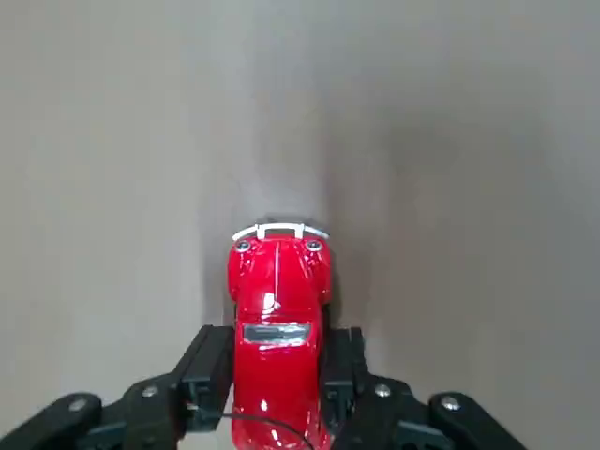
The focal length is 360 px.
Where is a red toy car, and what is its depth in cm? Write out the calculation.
Pixel: (279, 262)
Edges: (279, 223), (279, 420)
Size in the image = 420 − 223 = 197 px
Real size ≈ 8.0 cm
Distance = focal length × real size / size in the image = 360 × 8.0 / 197 = 14.6 cm
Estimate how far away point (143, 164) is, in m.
0.177
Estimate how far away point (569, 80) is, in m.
0.157
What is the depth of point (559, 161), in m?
0.160
